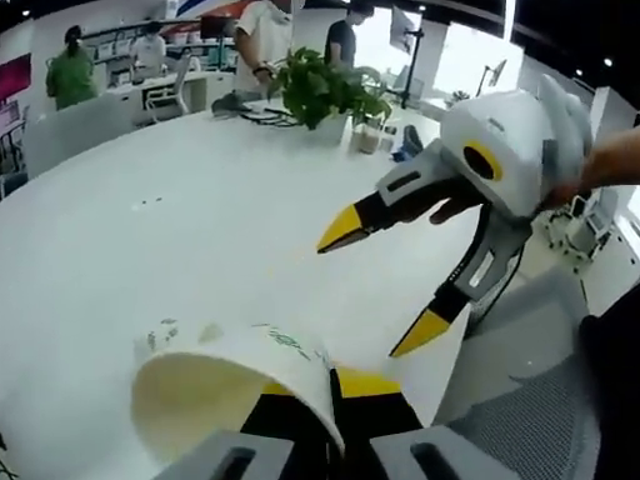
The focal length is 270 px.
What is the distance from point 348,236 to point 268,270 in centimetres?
19.9

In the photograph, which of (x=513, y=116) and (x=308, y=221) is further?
(x=308, y=221)

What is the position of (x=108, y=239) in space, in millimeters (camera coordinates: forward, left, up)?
(367, 387, 2)

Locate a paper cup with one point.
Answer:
(234, 381)

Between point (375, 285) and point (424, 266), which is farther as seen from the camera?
point (424, 266)

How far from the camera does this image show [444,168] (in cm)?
18.0

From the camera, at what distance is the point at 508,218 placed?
0.484 ft

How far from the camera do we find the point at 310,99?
28.33 inches

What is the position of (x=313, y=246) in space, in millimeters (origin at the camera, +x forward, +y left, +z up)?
(438, 11, -11)

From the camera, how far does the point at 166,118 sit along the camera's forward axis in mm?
2130

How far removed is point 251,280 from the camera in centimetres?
36.4

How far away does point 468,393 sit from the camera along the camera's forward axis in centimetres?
28.9

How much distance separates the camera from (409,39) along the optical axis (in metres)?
1.60

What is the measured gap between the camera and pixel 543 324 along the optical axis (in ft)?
0.81

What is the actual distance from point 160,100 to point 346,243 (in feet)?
9.15

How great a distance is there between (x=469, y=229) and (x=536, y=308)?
13.00 inches

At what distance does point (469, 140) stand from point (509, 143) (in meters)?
0.03

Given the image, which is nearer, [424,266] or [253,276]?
[253,276]
